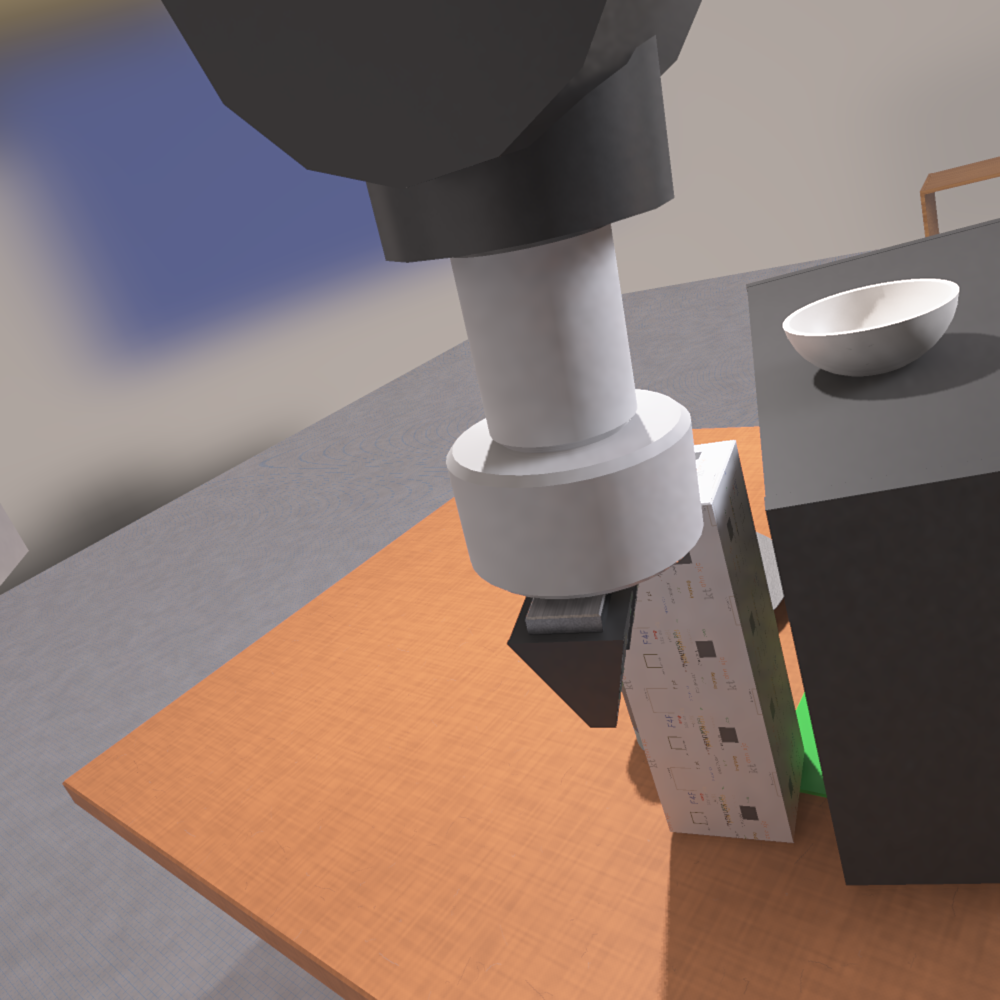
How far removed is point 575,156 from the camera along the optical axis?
0.605ft

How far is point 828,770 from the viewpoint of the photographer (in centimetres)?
38.0

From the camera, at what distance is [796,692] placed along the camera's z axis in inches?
21.56

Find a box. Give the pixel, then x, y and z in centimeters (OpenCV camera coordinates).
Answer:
(716, 675), at (10.7, 8.7, 40.7)

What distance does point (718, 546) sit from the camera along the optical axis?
14.69 inches

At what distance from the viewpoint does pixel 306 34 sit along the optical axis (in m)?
0.167

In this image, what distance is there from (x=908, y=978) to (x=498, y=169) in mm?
381

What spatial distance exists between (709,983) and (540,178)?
0.374 meters

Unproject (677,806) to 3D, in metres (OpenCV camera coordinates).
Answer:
(0.099, 0.172, 0.460)

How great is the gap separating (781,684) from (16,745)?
8.860ft

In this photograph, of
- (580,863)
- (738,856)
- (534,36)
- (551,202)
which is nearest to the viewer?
(534,36)

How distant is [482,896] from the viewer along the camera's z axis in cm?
47.6

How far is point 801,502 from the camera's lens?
1.075 feet

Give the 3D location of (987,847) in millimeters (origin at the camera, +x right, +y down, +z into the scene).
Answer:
(224, 160, 377)

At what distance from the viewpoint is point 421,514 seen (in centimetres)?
321.1

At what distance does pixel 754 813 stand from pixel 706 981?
8.8cm

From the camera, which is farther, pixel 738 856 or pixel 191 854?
pixel 191 854

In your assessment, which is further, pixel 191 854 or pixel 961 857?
pixel 191 854
